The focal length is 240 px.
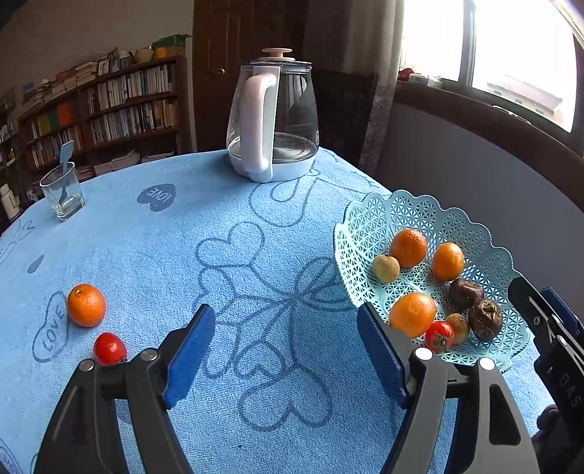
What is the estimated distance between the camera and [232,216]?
272 millimetres

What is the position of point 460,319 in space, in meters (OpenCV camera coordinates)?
(0.147, 0.070, 0.159)

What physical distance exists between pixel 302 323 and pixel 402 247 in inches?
4.88

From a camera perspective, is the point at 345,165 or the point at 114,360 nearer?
the point at 114,360

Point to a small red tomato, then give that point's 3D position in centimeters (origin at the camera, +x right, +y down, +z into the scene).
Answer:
(109, 349), at (-13.1, 8.0, 11.9)

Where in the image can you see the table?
(211, 205)

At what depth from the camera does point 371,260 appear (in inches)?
9.02

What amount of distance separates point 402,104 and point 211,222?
39.59 inches

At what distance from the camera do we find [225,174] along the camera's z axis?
369 millimetres

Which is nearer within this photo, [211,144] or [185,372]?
[185,372]

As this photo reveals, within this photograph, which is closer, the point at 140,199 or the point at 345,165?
the point at 140,199

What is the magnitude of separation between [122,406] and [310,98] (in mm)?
432

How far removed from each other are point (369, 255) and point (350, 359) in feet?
0.353

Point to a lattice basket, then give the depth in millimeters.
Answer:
[369, 224], 240 millimeters

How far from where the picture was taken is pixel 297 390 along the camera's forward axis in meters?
0.137

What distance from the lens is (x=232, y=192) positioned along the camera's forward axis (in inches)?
12.56

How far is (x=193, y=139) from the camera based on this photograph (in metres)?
1.642

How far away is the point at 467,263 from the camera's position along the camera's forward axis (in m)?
0.221

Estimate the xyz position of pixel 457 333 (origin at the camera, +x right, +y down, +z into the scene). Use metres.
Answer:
(0.141, 0.081, 0.153)

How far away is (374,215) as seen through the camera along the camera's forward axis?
24.3cm
